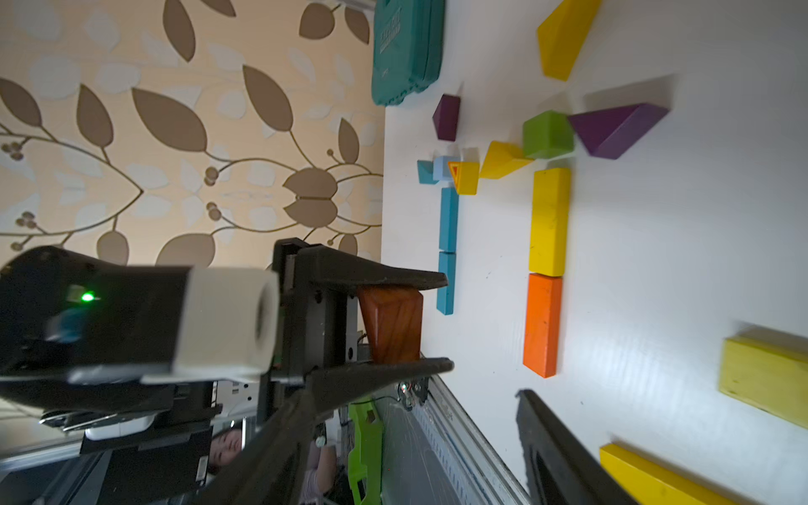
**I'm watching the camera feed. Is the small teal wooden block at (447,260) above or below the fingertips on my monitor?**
The small teal wooden block at (447,260) appears above the fingertips in the camera image.

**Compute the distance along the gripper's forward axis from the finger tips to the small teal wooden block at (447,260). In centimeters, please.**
Roughly 30.0 cm ahead of the tips.

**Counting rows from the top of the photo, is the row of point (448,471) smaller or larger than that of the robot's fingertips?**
The row number is larger for point (448,471).

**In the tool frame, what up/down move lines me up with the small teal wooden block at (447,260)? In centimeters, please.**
Go 11.2 cm down.

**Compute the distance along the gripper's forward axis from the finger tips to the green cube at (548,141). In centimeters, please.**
Roughly 18.6 cm ahead of the tips.

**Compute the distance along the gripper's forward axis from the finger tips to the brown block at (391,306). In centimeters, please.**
Roughly 6.9 cm ahead of the tips.

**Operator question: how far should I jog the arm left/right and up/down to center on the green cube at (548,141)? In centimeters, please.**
Move 11.3 cm right and 5.6 cm up.

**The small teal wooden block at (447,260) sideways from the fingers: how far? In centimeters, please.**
It's 5.2 cm right.

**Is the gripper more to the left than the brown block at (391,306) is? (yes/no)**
no

